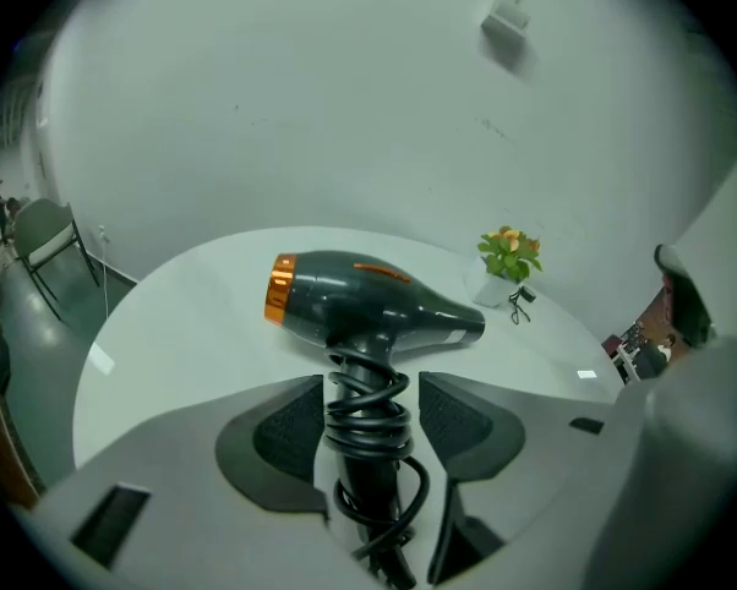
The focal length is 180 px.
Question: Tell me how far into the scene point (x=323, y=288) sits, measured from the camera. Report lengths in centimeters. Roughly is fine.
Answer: 12 centimeters

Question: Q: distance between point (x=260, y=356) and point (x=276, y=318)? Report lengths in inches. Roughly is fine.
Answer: 2 inches

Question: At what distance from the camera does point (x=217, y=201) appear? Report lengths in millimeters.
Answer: 415 millimeters

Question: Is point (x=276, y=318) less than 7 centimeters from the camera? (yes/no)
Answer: no

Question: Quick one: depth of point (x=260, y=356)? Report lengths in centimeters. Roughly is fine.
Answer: 16 centimeters

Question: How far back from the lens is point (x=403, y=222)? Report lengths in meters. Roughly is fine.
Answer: 0.44 meters

